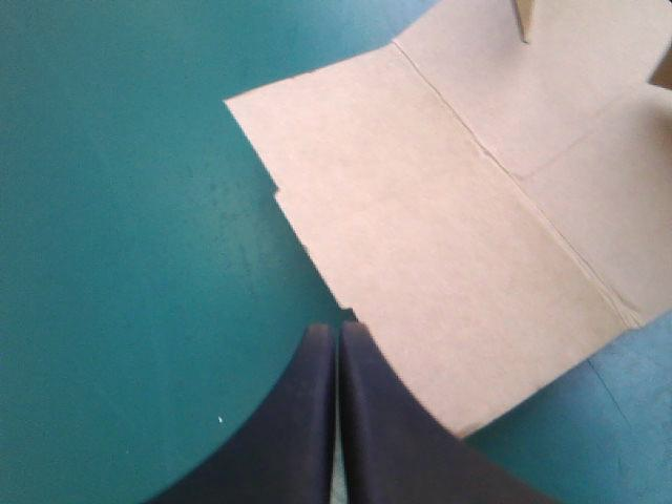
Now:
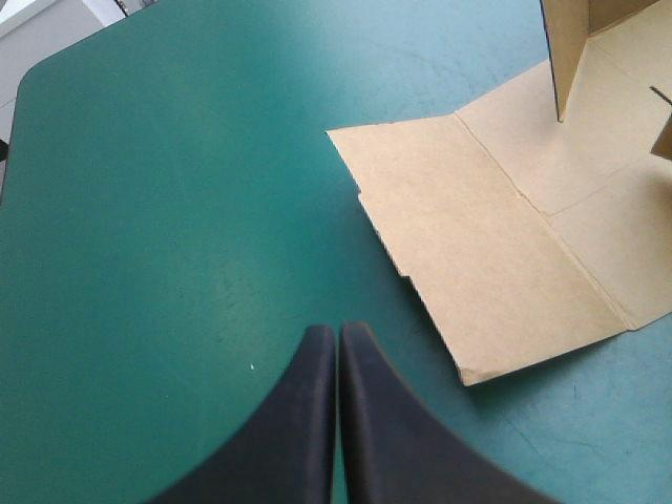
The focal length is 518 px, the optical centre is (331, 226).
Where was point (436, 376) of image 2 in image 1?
hidden
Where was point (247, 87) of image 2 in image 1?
[180, 39]
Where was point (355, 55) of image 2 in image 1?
out of view
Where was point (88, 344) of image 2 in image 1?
[37, 395]
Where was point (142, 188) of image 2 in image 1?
[70, 189]
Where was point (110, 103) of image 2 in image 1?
[17, 70]
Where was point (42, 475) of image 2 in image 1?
out of view
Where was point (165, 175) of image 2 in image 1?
[95, 171]
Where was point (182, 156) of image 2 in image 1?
[111, 144]
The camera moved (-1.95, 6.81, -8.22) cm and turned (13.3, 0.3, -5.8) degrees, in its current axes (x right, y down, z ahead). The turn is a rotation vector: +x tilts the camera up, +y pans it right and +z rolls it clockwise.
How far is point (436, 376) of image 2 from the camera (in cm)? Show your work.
In image 1: hidden, so can't triangulate
Depth ≈ 28.1 cm
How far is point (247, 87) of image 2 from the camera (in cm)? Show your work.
In image 1: (180, 39)
Lens distortion: small
Without the rotation = (180, 39) rotated by (-13.3, -0.3, 5.8) degrees = (198, 153)
Shift in y = 153 − 87 = 66 px
Pixels from centre = 153 − 226 = -73 px
Depth = (focal length × move down − pixels from centre × move ahead) ÷ shift = (518 × 6.81 − (-73) × (-8.22)) ÷ 66 = (3527.58 − 600.06) ÷ 66 = 2927.52 ÷ 66 = 44.4 cm
